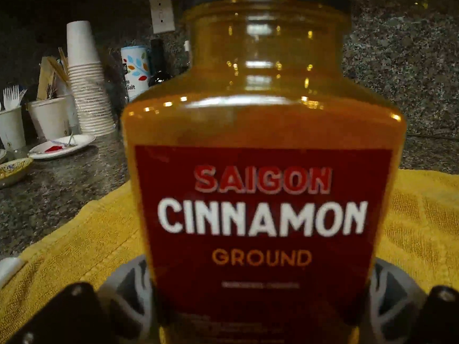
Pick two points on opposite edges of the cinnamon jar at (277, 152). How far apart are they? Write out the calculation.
True size ≈ 7.4 cm
Edge pixels: (131, 178), (406, 130)
Size in the image = √((406 − 131)² + (178 − 130)²) = 279 px
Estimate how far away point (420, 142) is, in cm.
48.9
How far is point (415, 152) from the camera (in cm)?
43.8
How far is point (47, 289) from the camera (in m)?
0.174
